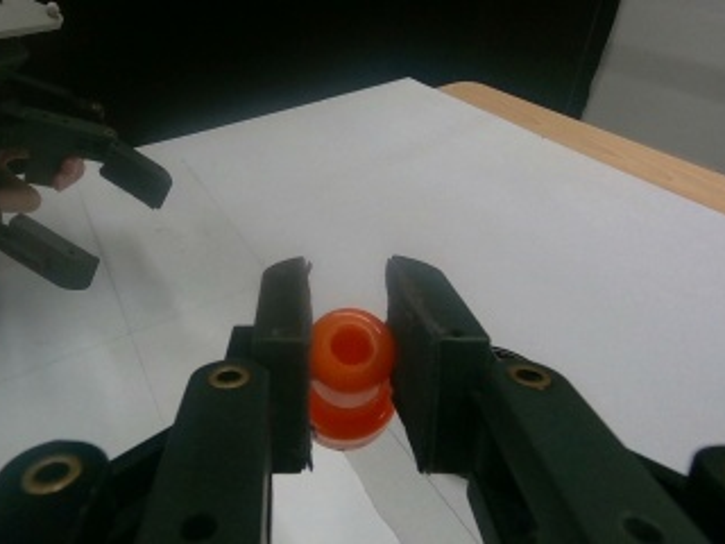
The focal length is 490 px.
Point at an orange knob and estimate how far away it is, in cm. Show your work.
Location: (354, 345)
Endpoints: (352, 309), (352, 447)
Apparent size = 447 - 309 = 138 px
True size ≈ 2.7 cm
Distance from the camera = focal length * true size / apparent size = 490 * 2.7 / 138 = 9.6 cm
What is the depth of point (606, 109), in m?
1.524
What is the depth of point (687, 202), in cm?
35.7
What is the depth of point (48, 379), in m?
0.264
